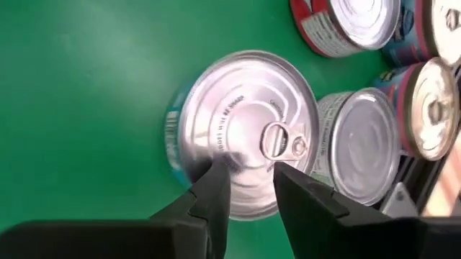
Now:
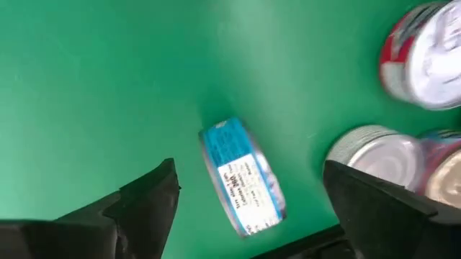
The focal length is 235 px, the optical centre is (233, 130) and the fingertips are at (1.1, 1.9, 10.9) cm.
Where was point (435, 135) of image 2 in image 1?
[380, 81]
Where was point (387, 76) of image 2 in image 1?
[312, 34]
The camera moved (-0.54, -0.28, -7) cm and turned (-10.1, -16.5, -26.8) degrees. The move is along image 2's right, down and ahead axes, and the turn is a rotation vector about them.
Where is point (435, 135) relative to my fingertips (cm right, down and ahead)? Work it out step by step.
Same point in image 1: (380, 81)
Lens distortion: small
With the camera's turn undone = (380, 81) rotated by (10.1, 16.5, 26.8) degrees = (525, 132)
Disparity in x = 525 - 435 = 90 px
Pixels from centre = 525 - 233 = 292 px
Depth = (focal length · move right - pixels from centre · move ahead) / disparity = (235 · (-0.54) - 292 · (-7)) / 90 = (-126.9 - (-2044)) / 90 = 1917.1 / 90 = 21.3 cm
Right of the camera ≈ 18.6 cm
Down from the camera ≈ 0.5 cm
From the fingertips = (right, down, depth) - fingertips = (18.6, 0.5, 21.3) - (1.1, 1.9, 10.9) = (17.5, -1.4, 10.4) cm
Between the fingers? no
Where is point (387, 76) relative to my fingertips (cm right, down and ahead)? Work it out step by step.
Same point in image 1: (312, 34)
Lens distortion: small
With the camera's turn undone = (312, 34) rotated by (10.1, 16.5, 26.8) degrees = (467, 38)
Disparity in x = 467 - 387 = 80 px
Pixels from centre = 467 - 233 = 234 px
Depth = (focal length · move right - pixels from centre · move ahead) / disparity = (235 · (-0.54) - 234 · (-7)) / 80 = (-126.9 - (-1638)) / 80 = 1511.1 / 80 = 18.9 cm
Right of the camera ≈ 12.6 cm
Down from the camera ≈ -4.4 cm
From the fingertips = (right, down, depth) - fingertips = (12.6, -4.4, 18.9) - (1.1, 1.9, 10.9) = (11.5, -6.3, 8.0) cm
Between the fingers? no
